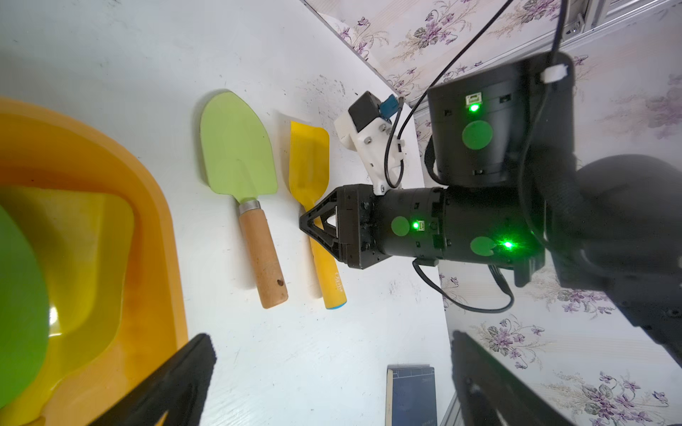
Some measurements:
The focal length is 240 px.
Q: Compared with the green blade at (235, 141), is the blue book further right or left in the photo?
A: Right.
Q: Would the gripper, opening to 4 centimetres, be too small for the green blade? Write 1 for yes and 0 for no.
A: 1
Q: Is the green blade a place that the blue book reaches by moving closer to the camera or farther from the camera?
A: Closer.
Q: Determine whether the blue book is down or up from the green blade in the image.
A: Down.
